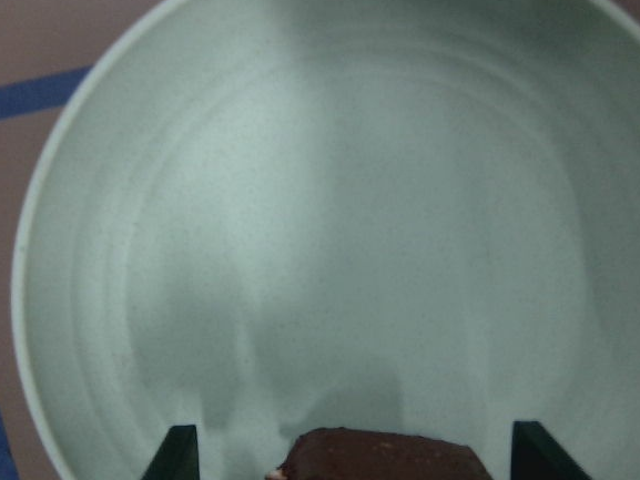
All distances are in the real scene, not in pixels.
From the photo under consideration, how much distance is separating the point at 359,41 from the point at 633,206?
0.10m

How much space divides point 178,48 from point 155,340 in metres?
0.09

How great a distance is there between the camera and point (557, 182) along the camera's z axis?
159 millimetres

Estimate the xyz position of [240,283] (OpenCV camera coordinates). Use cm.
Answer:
(-2.5, 1.3, 15.9)

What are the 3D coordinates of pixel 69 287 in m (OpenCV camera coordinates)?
(-0.071, 0.013, 0.144)

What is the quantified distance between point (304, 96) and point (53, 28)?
0.08 metres

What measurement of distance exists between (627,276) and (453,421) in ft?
0.23

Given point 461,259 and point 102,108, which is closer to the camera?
point 102,108

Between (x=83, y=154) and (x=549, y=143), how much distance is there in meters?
0.14

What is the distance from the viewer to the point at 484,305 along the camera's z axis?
0.16 meters

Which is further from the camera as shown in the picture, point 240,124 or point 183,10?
point 240,124

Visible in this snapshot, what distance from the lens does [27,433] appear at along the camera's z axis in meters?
0.17

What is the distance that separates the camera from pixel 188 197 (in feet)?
0.51

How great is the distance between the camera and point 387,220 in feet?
0.52

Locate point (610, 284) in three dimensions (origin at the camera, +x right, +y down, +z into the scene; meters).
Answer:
(0.091, 0.014, 0.161)

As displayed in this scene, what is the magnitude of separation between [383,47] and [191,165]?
67mm

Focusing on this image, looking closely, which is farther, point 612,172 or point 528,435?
point 612,172

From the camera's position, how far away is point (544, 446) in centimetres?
12.8

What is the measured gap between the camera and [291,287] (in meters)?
0.16

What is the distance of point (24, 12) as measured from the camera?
0.507ft

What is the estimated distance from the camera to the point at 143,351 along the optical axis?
157mm
